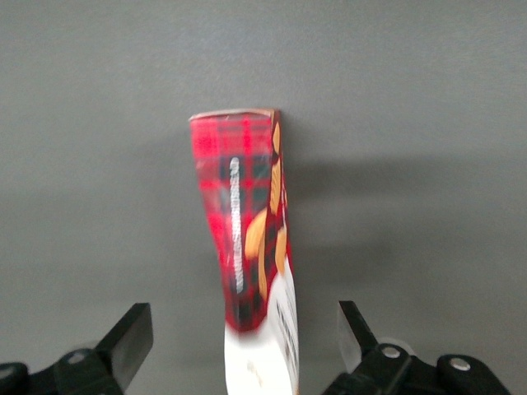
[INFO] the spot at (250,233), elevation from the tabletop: 4.2 inches
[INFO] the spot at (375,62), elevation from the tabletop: 0.0 inches
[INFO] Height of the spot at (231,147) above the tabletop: 4.3 inches
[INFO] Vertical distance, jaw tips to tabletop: 4.5 inches
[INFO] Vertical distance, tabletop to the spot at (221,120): 4.2 inches
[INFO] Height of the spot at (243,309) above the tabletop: 4.3 inches
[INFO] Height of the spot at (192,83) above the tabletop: 0.0 inches
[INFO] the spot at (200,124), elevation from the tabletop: 4.3 inches
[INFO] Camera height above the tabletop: 10.3 inches
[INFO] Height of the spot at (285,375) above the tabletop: 3.9 inches
